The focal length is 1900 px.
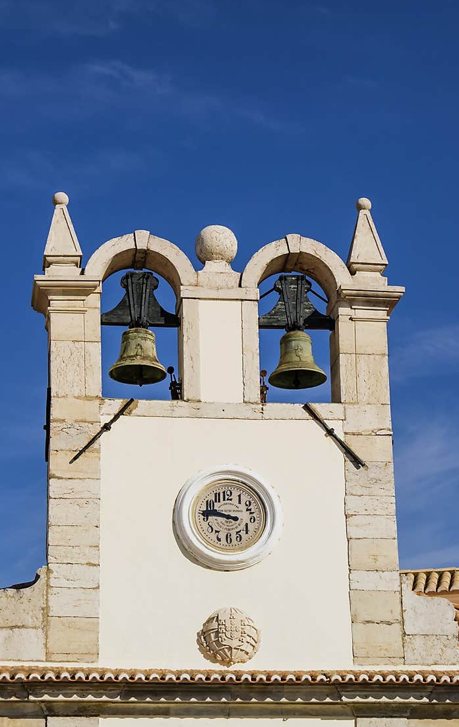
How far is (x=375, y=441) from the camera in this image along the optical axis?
20.3 metres

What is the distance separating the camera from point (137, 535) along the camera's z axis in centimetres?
1963

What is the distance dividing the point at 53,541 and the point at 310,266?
14.1ft

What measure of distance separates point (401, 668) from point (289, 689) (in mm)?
1221

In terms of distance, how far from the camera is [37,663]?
62.0ft

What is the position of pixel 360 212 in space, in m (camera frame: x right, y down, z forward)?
(1.47, -1.69, 21.26)

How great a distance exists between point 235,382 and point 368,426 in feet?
4.94

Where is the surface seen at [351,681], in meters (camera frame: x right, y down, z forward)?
(1.22, 3.18, 19.03)

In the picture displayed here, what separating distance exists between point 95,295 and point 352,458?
10.7ft

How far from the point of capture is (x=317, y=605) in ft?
64.4

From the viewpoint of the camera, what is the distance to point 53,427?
1982cm

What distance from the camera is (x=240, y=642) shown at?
19.2 metres

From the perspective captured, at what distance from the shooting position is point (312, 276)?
21233 millimetres

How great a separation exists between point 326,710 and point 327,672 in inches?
15.0

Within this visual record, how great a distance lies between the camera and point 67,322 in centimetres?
2027

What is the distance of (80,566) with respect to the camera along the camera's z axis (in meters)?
19.4

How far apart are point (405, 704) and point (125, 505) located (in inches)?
138

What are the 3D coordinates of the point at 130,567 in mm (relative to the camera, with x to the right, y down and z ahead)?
(-1011, 2087, 19494)
